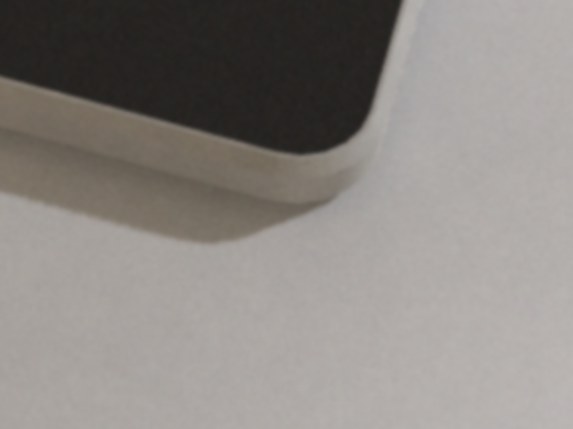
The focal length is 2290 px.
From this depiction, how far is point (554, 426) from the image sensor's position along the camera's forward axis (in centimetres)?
24.1

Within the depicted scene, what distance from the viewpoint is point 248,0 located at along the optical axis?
0.256 m

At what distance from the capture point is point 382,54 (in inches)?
9.98

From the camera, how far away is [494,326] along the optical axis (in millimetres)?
246

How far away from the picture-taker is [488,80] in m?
0.264

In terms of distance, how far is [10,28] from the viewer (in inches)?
9.84
